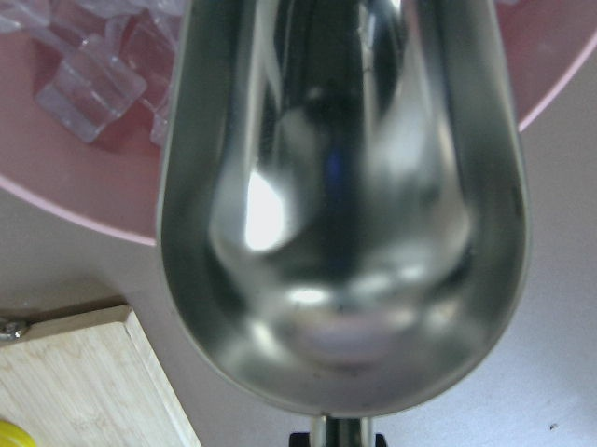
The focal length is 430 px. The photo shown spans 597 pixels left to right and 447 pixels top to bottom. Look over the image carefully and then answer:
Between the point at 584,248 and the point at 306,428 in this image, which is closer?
the point at 584,248

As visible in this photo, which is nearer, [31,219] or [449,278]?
[449,278]

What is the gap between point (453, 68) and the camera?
129 mm

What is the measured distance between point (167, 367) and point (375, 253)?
0.20 meters

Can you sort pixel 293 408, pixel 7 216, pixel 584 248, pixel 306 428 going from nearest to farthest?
pixel 293 408
pixel 7 216
pixel 584 248
pixel 306 428

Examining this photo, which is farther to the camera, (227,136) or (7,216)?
(7,216)

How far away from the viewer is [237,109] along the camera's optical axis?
0.436 feet

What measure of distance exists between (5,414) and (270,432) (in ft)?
0.56

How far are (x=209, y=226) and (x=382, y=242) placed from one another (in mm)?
53

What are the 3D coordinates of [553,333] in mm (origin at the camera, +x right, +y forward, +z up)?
(176, 299, -78)

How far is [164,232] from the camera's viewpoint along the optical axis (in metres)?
0.13

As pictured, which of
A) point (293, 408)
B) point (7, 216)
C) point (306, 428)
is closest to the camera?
point (293, 408)

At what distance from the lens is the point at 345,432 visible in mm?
112

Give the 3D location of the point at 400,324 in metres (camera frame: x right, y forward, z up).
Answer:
(0.030, 0.127, -0.030)

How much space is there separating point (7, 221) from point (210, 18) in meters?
0.17

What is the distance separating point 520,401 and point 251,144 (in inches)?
12.33

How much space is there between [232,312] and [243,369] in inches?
0.65

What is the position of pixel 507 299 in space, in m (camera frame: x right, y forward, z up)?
(0.065, 0.134, -0.024)

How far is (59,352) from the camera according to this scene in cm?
24.4

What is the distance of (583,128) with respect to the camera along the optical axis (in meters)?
0.23

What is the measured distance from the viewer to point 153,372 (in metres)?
0.26

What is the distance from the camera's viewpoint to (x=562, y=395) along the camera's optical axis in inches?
13.00

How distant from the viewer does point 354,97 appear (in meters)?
0.13
